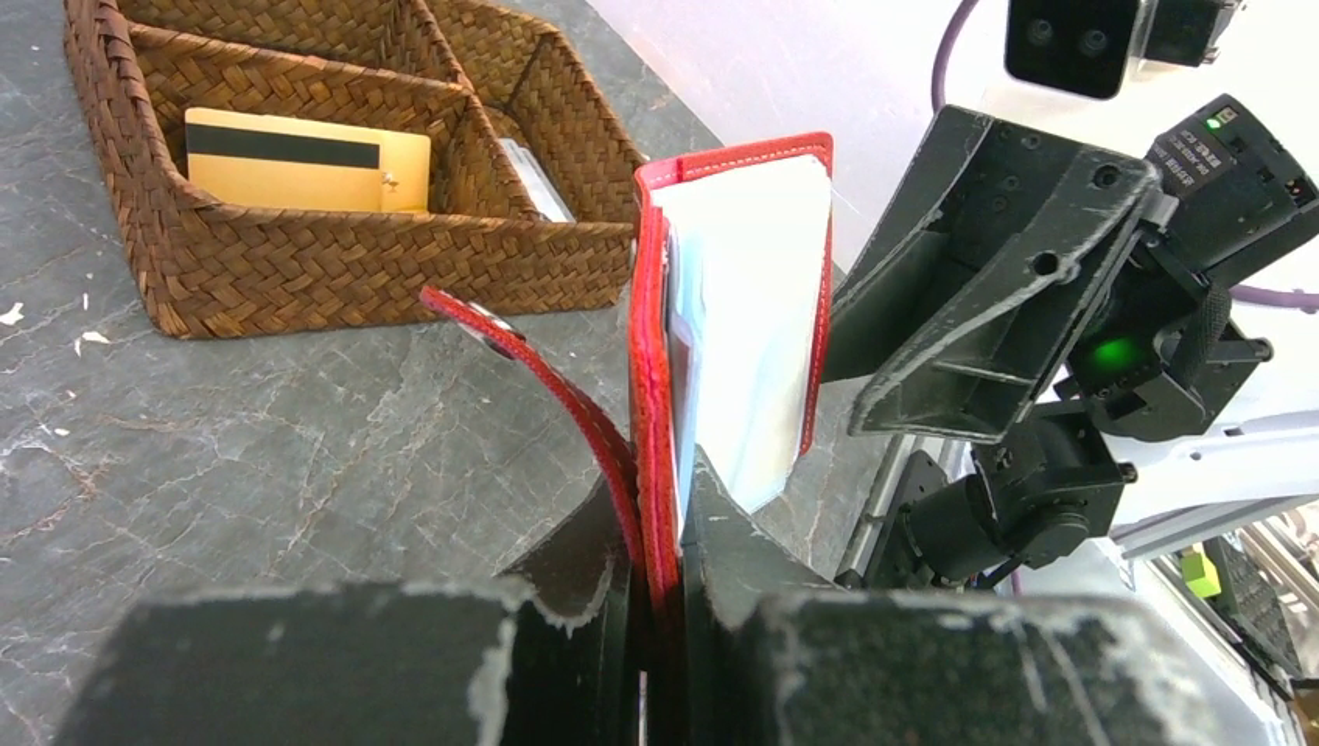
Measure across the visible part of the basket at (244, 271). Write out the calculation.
True size: about 12.8 cm
Opposite edges: (301, 330), (365, 69)
Size in pixels = sqrt((365 - 301)^2 + (330 - 69)^2) = 269 px
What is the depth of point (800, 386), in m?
0.20
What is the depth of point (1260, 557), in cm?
101.3
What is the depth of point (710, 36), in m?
0.71
